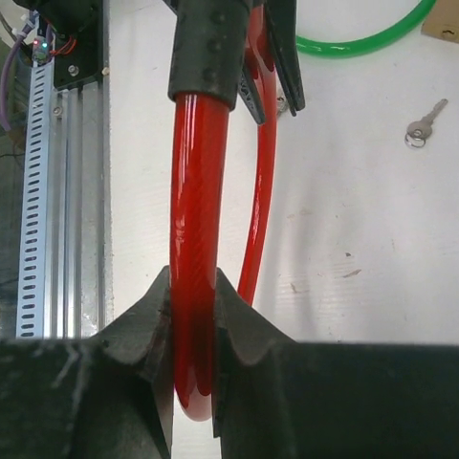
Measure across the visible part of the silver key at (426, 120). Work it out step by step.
Physical span ≈ 4.7 cm
Edges: (409, 145), (440, 101)
Span in the image = sqrt((440 - 409)^2 + (145 - 101)^2) = 54 px
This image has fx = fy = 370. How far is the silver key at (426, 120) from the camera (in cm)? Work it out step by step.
Distance from the camera = focal length * physical span / span in the image = 370 * 4.7 / 54 = 32.2 cm
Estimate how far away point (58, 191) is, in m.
0.445
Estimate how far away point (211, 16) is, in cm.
8.5
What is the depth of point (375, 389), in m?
0.032
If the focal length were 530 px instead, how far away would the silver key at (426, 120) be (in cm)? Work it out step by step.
Distance from the camera = focal length * physical span / span in the image = 530 * 4.7 / 54 = 46.1 cm
